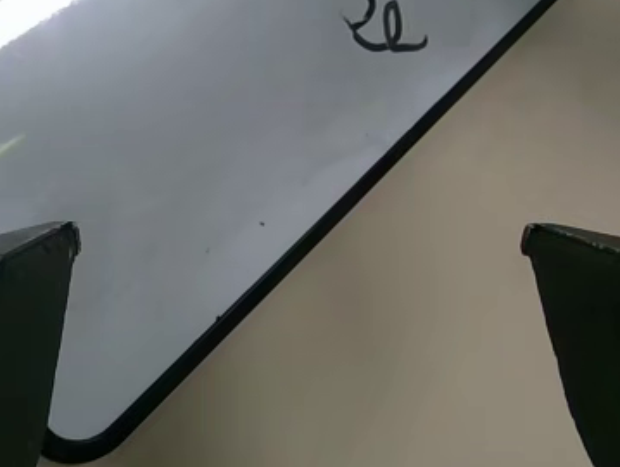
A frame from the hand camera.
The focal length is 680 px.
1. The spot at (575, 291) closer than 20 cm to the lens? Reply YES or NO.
YES.
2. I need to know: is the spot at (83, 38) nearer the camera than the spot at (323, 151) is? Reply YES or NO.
YES.
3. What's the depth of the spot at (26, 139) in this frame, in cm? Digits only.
12.7
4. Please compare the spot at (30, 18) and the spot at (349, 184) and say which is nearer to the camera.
spot at (30, 18)
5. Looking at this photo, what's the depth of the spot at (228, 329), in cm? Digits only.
15.5
